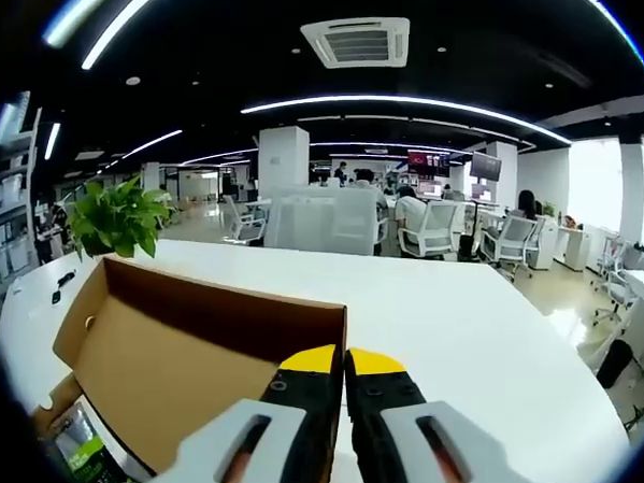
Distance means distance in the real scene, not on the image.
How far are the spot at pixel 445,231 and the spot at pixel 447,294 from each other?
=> ~193 cm
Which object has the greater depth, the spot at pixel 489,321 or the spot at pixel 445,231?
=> The spot at pixel 445,231
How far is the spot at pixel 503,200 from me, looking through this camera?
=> ~418 cm
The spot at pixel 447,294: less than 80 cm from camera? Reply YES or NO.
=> YES
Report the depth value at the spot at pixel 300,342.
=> ~15 cm
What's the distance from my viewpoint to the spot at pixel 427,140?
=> ~474 cm
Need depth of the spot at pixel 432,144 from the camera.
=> ~474 cm
